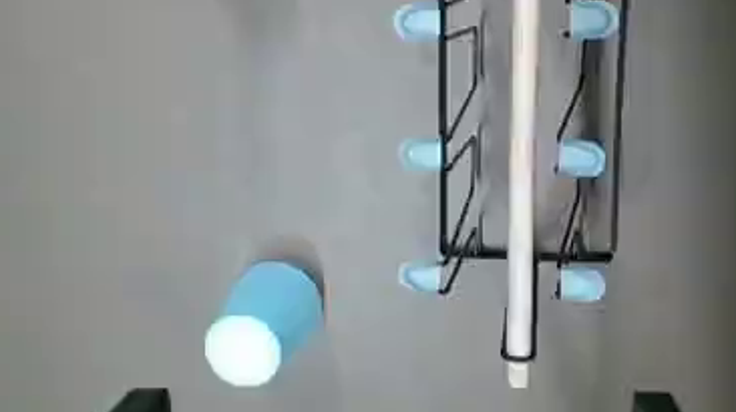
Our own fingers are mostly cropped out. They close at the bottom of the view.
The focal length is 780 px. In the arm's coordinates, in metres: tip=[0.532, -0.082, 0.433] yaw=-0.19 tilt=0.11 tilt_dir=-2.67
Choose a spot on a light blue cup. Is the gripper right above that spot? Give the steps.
Light blue cup: pixel (272, 310)
Going straight down, the gripper lands at: (497, 104)
Error right in the picture ≈ -0.158 m
Error up in the picture ≈ -0.141 m
Picture right, in the arm's axes = (cos(yaw), sin(yaw)) = (cos(-0.19), sin(-0.19)) = (0.982, -0.189)
Picture up, in the arm's axes = (-sin(yaw), cos(yaw)) = (0.189, 0.982)
Move = error right * picture right + error up * picture up = -0.158 * (0.982, -0.189) + (-0.141) * (0.189, 0.982) = (-0.182, -0.109) m
New position = tip + move = (0.532, -0.082) + (-0.182, -0.109) = (0.350, -0.191) m
Length of the move = sqrt((-0.182)^2 + (-0.109)^2) = 0.212 m
Lined up (within 0.02 m)? 0.212 >= 0.02, so no
